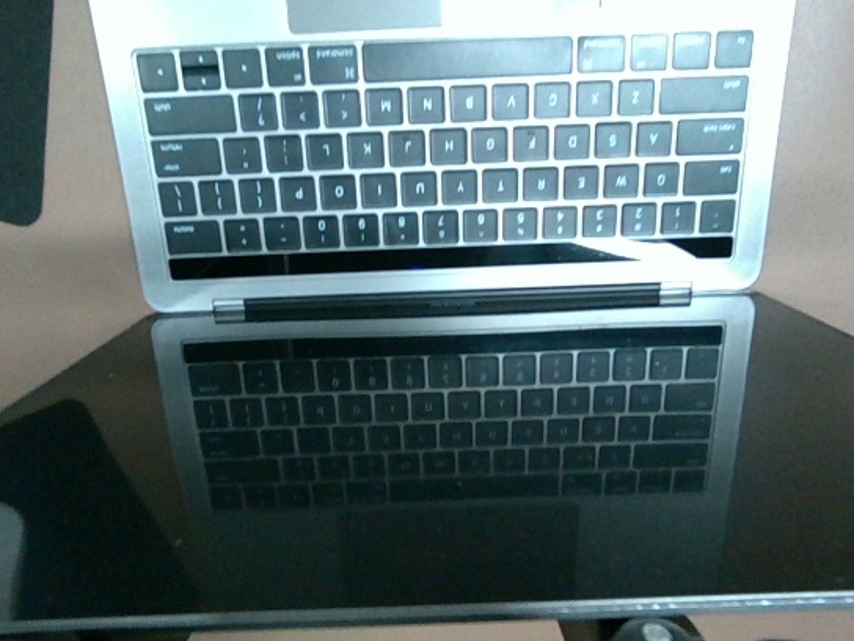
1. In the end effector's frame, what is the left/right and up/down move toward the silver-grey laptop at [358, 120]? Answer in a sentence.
Move 0.02 m to the left and 0.14 m up.
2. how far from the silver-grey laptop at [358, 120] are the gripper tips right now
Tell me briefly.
0.19 m, roughly.
